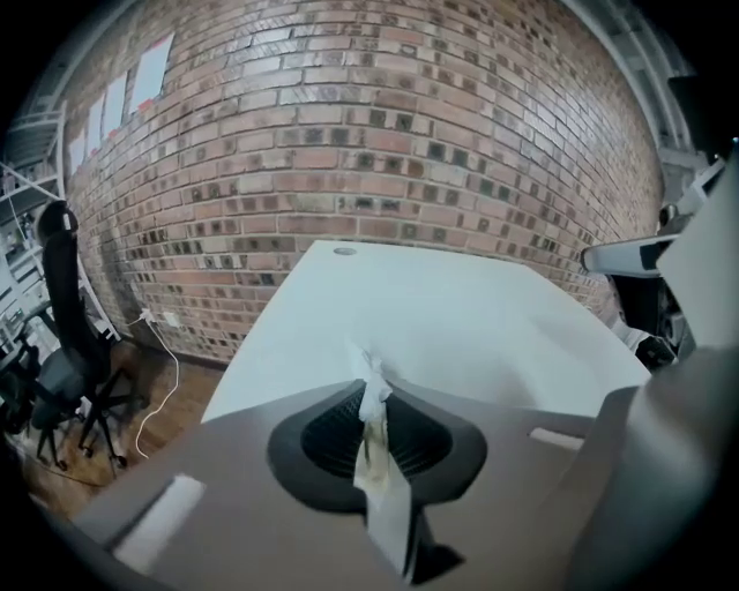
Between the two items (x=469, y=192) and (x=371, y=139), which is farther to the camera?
(x=469, y=192)

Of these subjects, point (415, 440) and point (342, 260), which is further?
point (342, 260)

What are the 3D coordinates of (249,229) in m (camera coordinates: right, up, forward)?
(-0.363, 0.200, 0.453)

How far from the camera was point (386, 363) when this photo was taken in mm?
159

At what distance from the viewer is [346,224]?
0.48 meters

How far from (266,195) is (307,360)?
19.12 inches

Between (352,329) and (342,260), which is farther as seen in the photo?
(342,260)

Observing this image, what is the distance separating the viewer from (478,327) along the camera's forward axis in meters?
0.21

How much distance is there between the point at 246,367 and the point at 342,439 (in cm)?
11.6

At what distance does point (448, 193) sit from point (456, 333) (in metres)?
0.44

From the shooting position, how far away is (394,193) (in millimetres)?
437

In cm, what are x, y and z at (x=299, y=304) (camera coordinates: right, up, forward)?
(-9.2, -1.3, 22.2)

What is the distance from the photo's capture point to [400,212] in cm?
46.8

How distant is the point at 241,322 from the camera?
2.090ft

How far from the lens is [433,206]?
460mm

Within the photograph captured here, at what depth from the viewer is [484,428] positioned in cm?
4.6

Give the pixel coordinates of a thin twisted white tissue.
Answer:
(373, 397)

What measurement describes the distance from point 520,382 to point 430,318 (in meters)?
0.13
